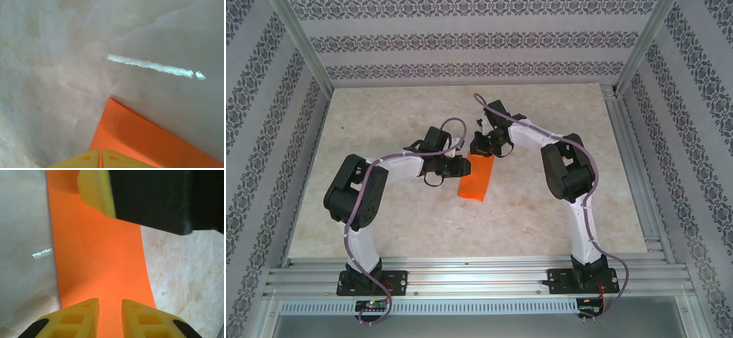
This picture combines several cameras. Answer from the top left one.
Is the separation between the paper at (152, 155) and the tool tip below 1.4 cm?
no

